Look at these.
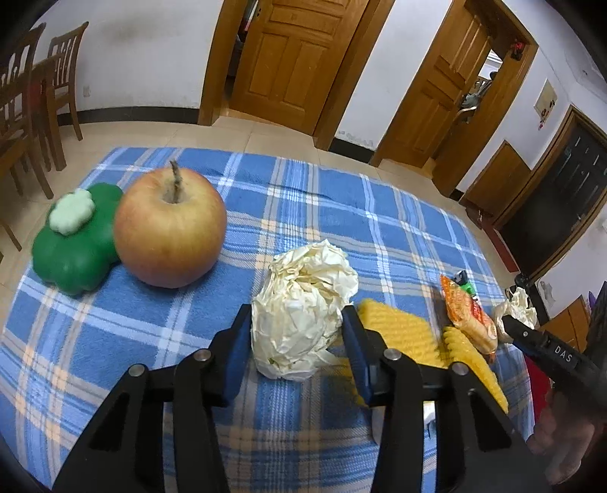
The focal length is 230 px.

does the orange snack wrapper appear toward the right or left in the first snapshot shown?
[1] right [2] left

[1]

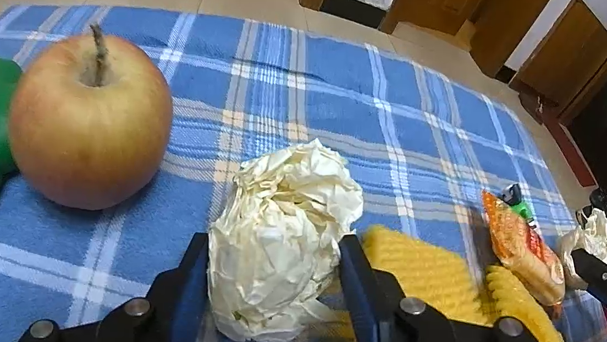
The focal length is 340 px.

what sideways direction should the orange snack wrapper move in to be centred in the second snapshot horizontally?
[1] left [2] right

[1]

